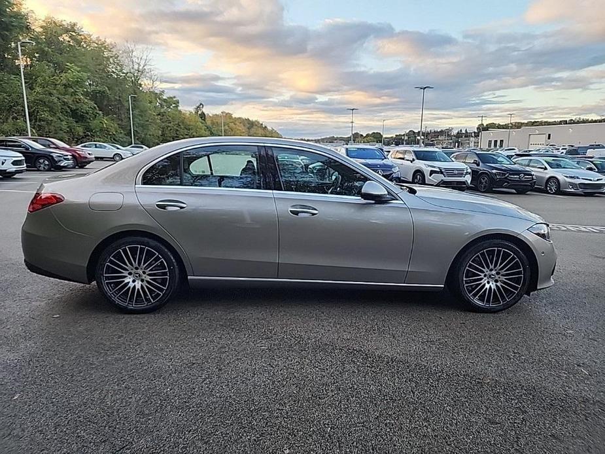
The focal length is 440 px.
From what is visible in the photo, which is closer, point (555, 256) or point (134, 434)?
point (134, 434)

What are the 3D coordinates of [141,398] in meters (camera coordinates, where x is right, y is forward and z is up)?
(-0.97, 2.66, -1.04)

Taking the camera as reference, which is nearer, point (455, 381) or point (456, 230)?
point (455, 381)

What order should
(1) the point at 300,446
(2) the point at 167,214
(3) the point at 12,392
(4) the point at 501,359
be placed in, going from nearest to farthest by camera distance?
(1) the point at 300,446 → (3) the point at 12,392 → (4) the point at 501,359 → (2) the point at 167,214

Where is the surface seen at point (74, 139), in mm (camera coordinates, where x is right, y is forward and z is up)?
(-21477, 41281, 8215)

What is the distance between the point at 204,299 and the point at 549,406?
2982 mm

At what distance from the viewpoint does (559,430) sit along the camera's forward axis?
7.98ft

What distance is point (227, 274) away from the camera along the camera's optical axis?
396cm

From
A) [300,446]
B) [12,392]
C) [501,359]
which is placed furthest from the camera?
[501,359]

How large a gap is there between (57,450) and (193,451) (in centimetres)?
68

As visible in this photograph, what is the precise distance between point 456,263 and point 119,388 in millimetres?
2947

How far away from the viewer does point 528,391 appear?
281cm

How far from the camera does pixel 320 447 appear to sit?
226cm

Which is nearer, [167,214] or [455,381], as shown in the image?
[455,381]

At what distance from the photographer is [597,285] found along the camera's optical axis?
4961 mm

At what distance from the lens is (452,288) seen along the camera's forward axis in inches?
161

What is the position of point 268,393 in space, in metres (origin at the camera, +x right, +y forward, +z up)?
(-0.21, 2.73, -1.04)

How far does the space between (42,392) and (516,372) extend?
309 cm

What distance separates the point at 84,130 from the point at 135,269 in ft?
146

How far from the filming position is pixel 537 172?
669 inches

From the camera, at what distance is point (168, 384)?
9.23ft

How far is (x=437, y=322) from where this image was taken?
3852 millimetres

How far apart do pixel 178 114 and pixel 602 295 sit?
75063 mm
